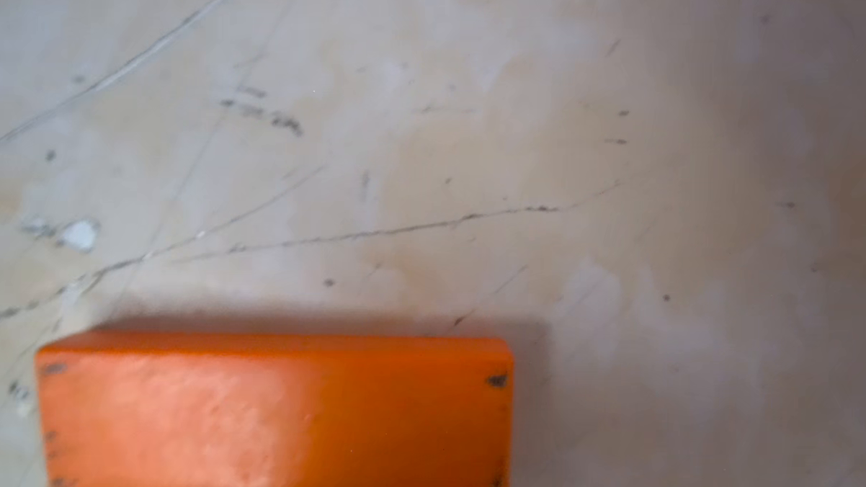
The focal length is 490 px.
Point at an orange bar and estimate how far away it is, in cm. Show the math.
Pixel: (174, 416)
Opposite edges: (41, 414), (511, 418)
Size in the image = sqrt((511 - 41)^2 + (418 - 414)^2) = 470 px
Real size: about 8.8 cm
Depth = focal length * real size / size in the image = 490 * 8.8 / 470 = 9.2 cm
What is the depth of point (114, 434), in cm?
9.1
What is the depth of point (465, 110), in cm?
9.9
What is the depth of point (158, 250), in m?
0.101
